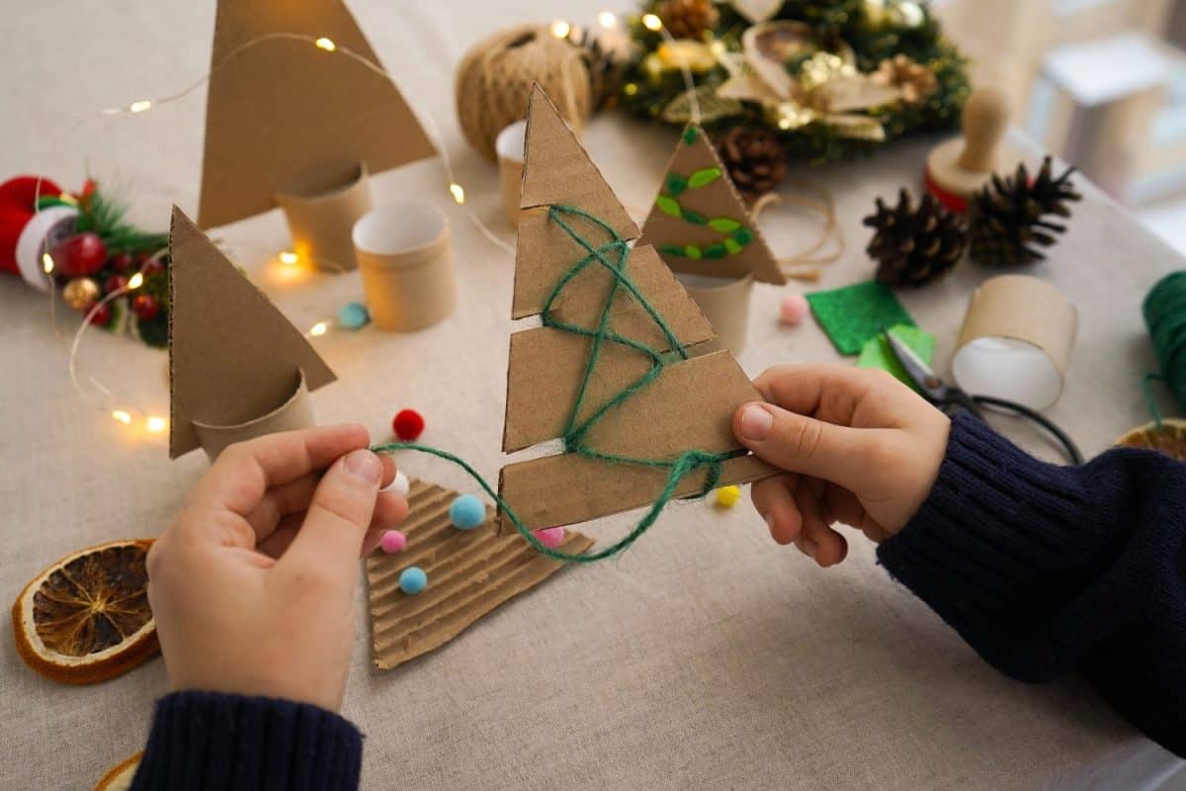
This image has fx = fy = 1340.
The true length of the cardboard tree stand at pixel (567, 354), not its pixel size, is 6 inches.
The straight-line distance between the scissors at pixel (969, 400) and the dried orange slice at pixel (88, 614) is 15 inches.
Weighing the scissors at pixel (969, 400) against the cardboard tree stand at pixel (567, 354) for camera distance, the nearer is the cardboard tree stand.
